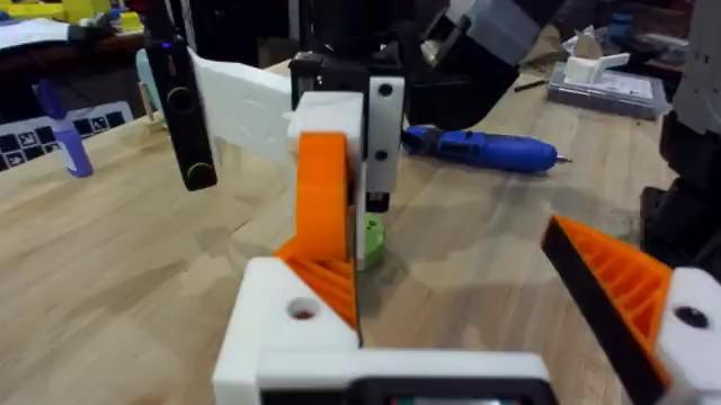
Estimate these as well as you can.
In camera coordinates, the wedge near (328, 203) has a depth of 14.8 cm.
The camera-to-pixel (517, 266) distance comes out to 41.9 cm.
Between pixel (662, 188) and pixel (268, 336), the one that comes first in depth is pixel (268, 336).
